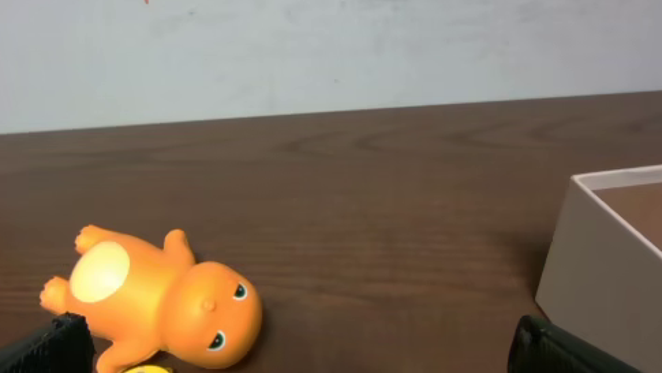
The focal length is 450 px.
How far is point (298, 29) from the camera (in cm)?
55.3
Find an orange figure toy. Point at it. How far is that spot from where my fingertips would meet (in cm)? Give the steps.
Where the fingertips would meet: at (289, 339), depth ~ 9.5 cm
Orange figure toy: at (159, 304), depth ~ 26.4 cm
Ahead = object depth - fingertip depth = 26.4 - 9.5 = 16.9 cm
Right of the fingertips ~ -8.0 cm
Down from the fingertips ~ 3.9 cm
Distance = sqrt(ahead**2 + right**2 + down**2) = sqrt(16.9**2 + (-8.0)**2 + 3.9**2) = 19.1 cm
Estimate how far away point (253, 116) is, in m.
0.619
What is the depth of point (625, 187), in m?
0.248
